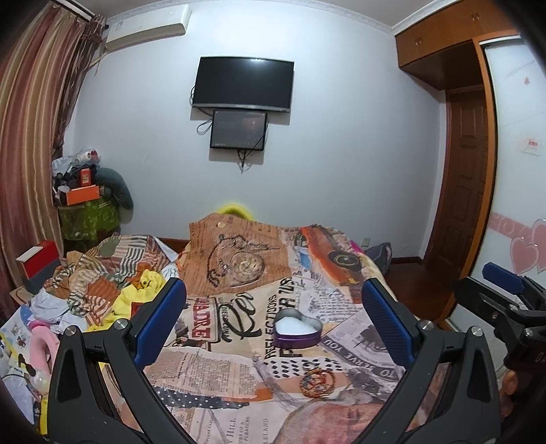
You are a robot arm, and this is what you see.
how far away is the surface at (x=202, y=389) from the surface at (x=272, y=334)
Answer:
Roughly 17.5 cm in a straight line.
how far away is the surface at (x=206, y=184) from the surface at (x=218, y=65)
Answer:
Roughly 95.1 cm in a straight line.
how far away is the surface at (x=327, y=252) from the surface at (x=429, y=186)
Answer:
Roughly 174.9 cm in a straight line.
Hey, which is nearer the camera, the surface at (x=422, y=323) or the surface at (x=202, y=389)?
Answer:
The closer one is the surface at (x=422, y=323).
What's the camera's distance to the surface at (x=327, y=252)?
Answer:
About 91.7 cm from the camera.
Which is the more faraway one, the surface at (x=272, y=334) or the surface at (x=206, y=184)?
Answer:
I'd go with the surface at (x=206, y=184).
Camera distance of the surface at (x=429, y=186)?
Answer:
178.7 cm, roughly.
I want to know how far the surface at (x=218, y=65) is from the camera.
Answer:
I'd estimate 122.5 cm.
